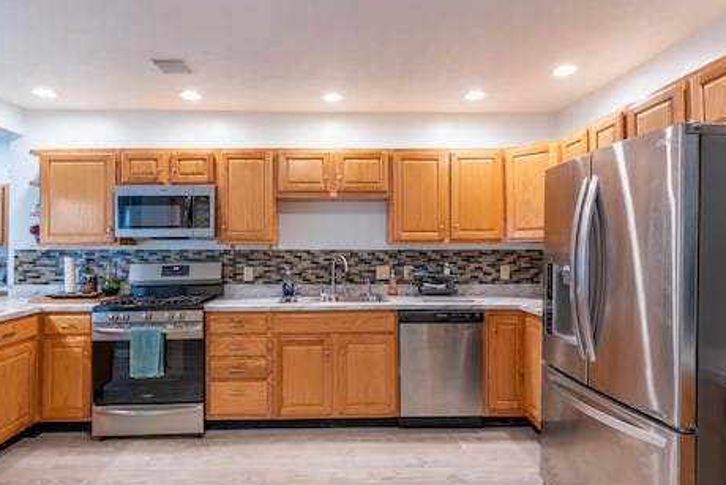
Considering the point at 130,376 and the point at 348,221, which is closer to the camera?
the point at 130,376

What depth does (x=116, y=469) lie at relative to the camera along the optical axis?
255cm

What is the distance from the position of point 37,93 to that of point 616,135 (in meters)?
4.04

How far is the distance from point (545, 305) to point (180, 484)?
7.28 feet

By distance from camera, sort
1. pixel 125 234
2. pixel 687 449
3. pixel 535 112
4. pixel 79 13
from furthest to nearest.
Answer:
1. pixel 535 112
2. pixel 125 234
3. pixel 79 13
4. pixel 687 449

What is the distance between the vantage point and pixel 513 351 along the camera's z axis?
3410mm

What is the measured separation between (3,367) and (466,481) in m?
2.89

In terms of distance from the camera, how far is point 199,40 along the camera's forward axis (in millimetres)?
2633

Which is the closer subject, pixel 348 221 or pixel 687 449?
pixel 687 449

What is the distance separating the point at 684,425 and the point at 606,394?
35cm

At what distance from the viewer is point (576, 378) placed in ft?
7.00

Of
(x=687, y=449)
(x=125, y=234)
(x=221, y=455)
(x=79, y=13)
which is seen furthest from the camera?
(x=125, y=234)

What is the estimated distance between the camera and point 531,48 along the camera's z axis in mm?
2853

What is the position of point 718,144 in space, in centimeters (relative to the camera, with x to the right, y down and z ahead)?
(119, -32, 165)

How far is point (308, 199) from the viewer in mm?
3911

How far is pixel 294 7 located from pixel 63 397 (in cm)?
296

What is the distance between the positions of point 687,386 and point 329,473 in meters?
1.85

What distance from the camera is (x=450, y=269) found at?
4012mm

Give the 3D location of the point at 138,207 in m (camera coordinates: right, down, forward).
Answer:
(-1.76, -0.26, 3.47)

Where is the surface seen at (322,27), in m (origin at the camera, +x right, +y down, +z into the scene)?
(-0.22, -1.14, 2.53)

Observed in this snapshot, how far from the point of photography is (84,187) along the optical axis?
139 inches

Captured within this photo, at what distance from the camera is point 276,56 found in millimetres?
2854

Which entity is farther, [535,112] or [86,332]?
[535,112]
